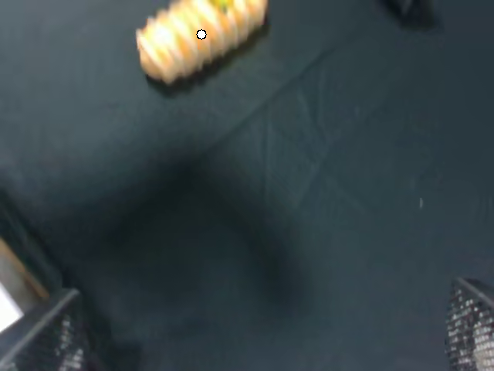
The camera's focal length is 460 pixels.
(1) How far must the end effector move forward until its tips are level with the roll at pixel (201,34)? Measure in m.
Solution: 0.378
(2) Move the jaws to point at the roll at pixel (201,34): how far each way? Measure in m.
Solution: left 0.045 / up 0.039
